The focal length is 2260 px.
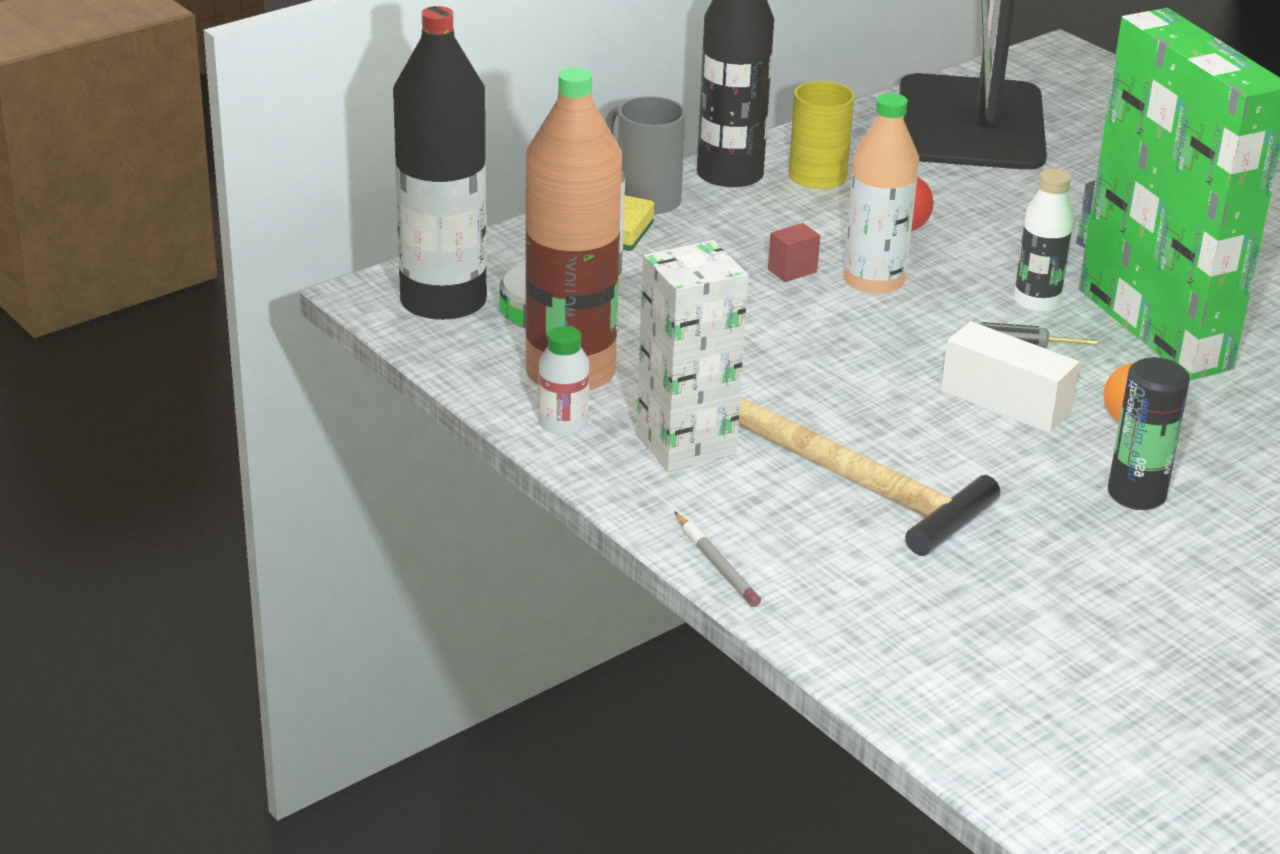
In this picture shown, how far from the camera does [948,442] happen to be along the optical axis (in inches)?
83.06

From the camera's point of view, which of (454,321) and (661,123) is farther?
(661,123)

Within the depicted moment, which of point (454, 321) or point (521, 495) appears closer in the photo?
point (454, 321)

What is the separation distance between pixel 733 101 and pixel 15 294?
67.90 inches

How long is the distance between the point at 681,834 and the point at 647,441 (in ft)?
2.970

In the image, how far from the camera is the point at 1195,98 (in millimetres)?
2106

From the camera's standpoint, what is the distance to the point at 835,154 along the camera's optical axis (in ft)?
8.195

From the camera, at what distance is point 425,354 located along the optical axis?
7.247ft

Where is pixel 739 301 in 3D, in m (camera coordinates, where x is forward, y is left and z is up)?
(1.985, -0.087, 0.110)

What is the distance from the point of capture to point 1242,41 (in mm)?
4897

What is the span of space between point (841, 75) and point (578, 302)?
34.69 inches

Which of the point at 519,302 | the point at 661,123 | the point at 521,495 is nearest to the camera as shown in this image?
the point at 519,302

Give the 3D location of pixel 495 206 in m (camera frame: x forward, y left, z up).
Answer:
(2.587, 0.165, 0.252)

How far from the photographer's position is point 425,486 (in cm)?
272.7

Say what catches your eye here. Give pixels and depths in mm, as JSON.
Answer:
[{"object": "bottle", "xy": [563, 383], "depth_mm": 2069}, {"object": "box", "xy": [691, 354], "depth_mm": 1993}]

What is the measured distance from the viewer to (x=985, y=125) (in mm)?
2635

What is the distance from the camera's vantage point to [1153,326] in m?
2.245

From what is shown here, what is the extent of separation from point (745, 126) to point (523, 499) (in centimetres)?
62.1
